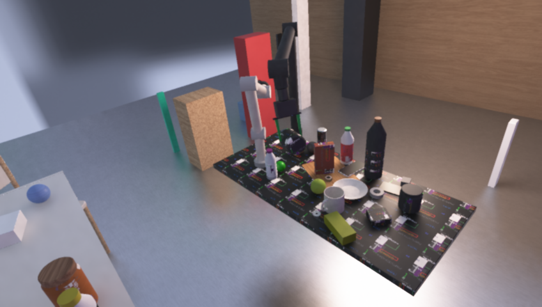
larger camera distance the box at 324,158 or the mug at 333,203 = box
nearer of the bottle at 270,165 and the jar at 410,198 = jar
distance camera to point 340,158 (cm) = 164
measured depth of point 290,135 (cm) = 113
